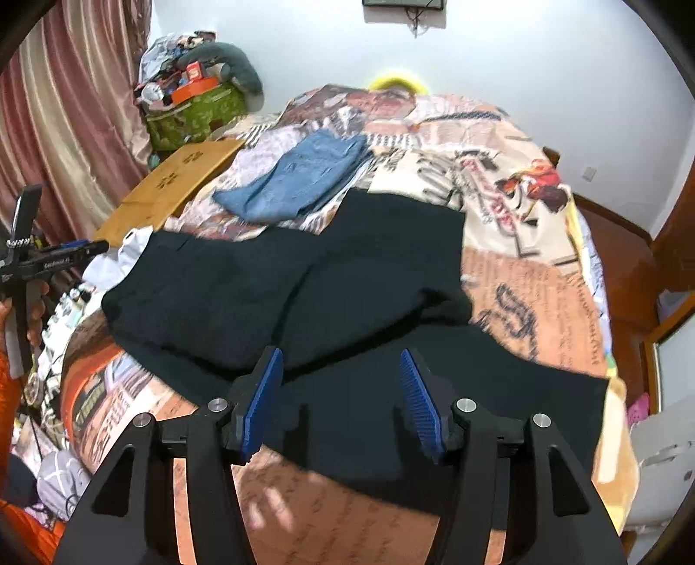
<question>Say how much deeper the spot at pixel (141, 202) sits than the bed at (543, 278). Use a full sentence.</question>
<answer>The extra depth of the spot at pixel (141, 202) over the bed at (543, 278) is 0.326 meters.</answer>
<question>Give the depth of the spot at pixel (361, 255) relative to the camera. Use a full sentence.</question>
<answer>From where the picture was taken, the spot at pixel (361, 255) is about 0.284 meters away.</answer>
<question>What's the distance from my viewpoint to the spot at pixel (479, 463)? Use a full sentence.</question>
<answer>Looking through the camera, the spot at pixel (479, 463) is about 0.050 meters away.</answer>
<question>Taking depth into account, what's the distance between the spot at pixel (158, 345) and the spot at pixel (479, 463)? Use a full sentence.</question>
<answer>The 3D distance between the spot at pixel (158, 345) and the spot at pixel (479, 463) comes to 0.260 meters.</answer>
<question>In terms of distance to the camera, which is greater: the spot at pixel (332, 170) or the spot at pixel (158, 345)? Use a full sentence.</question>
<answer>Between the spot at pixel (332, 170) and the spot at pixel (158, 345), the more distant from the lens is the spot at pixel (332, 170).</answer>
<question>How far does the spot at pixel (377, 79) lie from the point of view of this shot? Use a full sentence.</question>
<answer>The distance between the camera and the spot at pixel (377, 79) comes out to 1.137 meters.</answer>
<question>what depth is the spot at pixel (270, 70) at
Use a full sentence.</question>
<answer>The spot at pixel (270, 70) lies at roughly 1.215 meters from the camera.</answer>
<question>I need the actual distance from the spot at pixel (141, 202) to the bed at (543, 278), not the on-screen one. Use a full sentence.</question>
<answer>A string stretched from the spot at pixel (141, 202) to the bed at (543, 278) would measure 0.955 meters.</answer>
